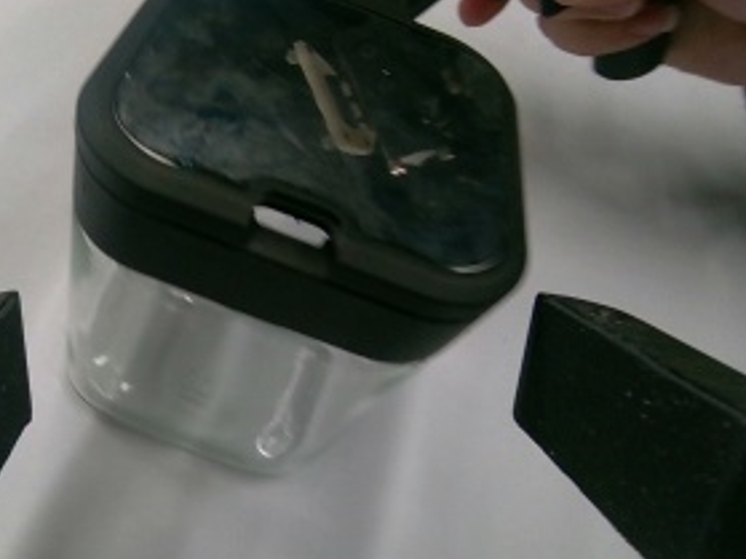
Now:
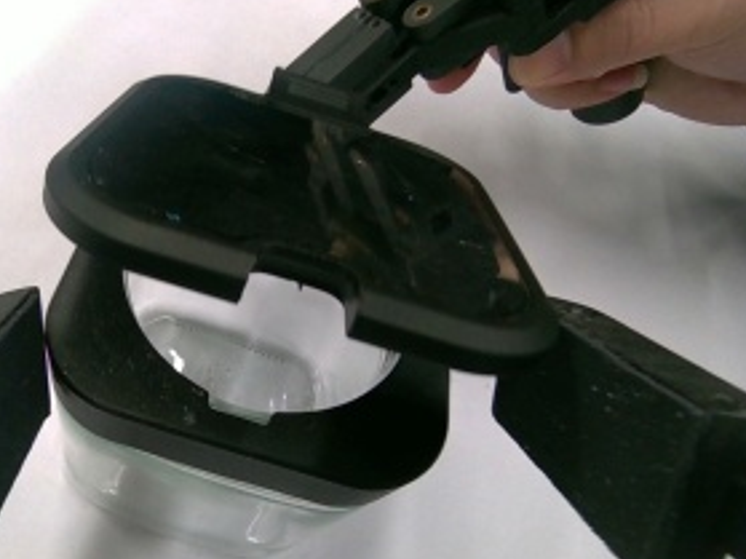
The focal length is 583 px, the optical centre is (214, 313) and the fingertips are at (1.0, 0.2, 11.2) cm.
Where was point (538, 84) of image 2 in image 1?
[570, 15]
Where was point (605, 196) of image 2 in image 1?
[616, 172]
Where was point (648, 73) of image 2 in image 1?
[679, 15]
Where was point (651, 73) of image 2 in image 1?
[682, 16]
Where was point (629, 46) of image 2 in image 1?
out of view
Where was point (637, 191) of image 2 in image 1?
[648, 169]
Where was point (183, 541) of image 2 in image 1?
[189, 452]
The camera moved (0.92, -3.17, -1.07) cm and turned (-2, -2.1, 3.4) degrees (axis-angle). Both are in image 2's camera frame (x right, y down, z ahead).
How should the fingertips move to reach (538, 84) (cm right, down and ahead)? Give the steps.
Match in image 1: (570, 15)
Lens distortion: small
With the camera's turn undone = (570, 15) rotated by (2, 2.1, -3.4) degrees = (588, -41)
Disparity in y = -41 - 84 = -125 px
Pixels from centre = -41 - 313 = -354 px
Depth = (focal length × move down - pixels from centre × move ahead) / disparity = (583 × (-3.17) - (-354) × (-1.07)) / (-125) = (-1848.11 - 378.78) / (-125) = -2226.89 / (-125) = 17.8 cm
Right of the camera ≈ 10.0 cm
Down from the camera ≈ -7.1 cm
From the fingertips = (right, down, depth) - fingertips = (10.0, -7.1, 17.8) - (1.0, 0.2, 11.2) = (9.0, -7.3, 6.6) cm
Would closing now pinch that exact spot? no
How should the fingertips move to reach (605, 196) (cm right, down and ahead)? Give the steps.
Match in image 1: (616, 172)
Lens distortion: small
With the camera's turn undone = (616, 172) rotated by (2, 2.1, -3.4) degrees = (642, 121)
Disparity in y = 121 - 196 = -75 px
Pixels from centre = 121 - 313 = -192 px
Depth = (focal length × move down - pixels from centre × move ahead) / disparity = (583 × (-3.17) - (-192) × (-1.07)) / (-75) = (-1848.11 - 205.44) / (-75) = -2053.55 / (-75) = 27.4 cm
Right of the camera ≈ 18.6 cm
Down from the camera ≈ -5.6 cm
From the fingertips = (right, down, depth) - fingertips = (18.6, -5.6, 27.4) - (1.0, 0.2, 11.2) = (17.6, -5.8, 16.2) cm
Would closing now pinch that exact spot? no
